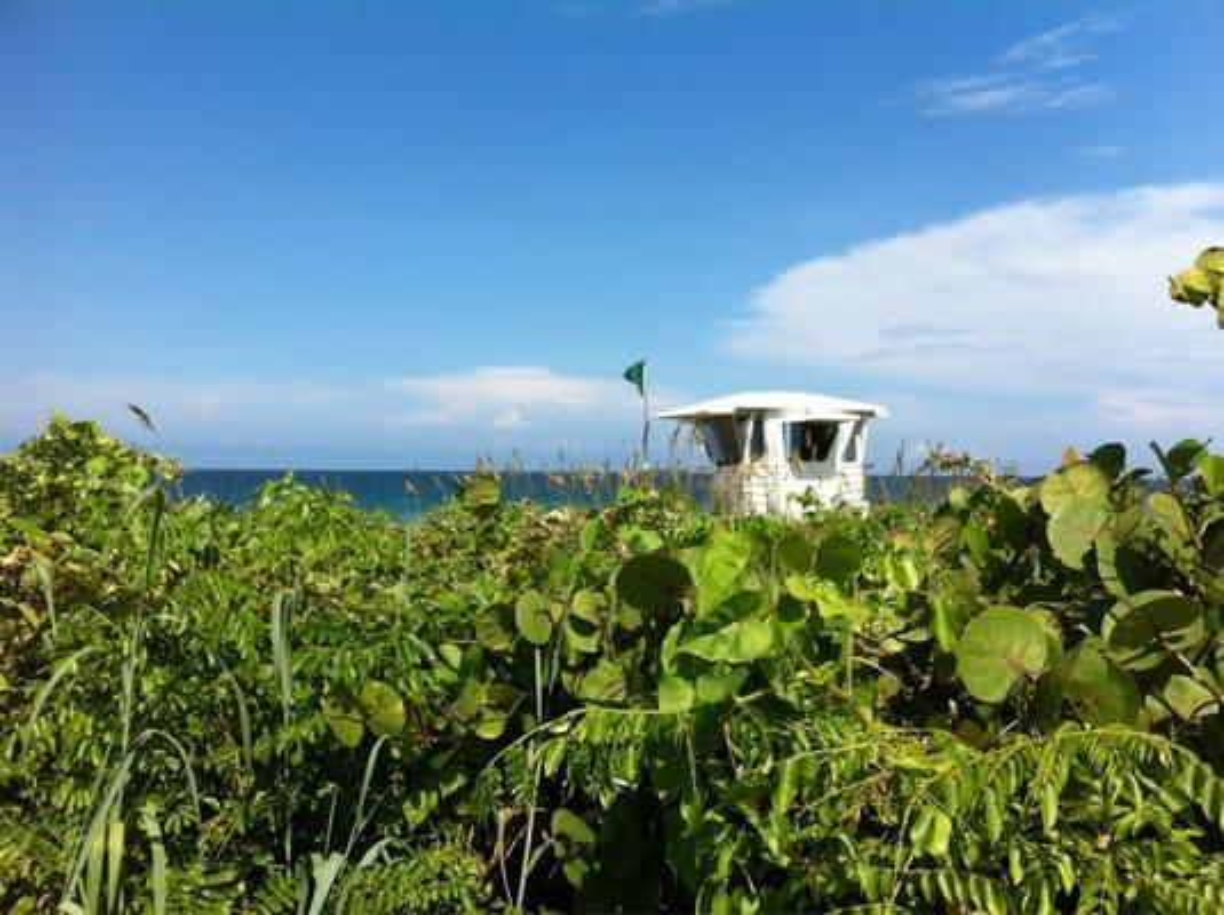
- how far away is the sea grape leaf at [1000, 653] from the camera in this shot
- 3.24 m
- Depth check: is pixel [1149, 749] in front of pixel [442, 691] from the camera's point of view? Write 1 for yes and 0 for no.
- 1
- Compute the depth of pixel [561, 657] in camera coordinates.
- 3.50 m
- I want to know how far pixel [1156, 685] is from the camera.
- 3.32 m
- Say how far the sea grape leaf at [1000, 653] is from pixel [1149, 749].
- 0.33 m
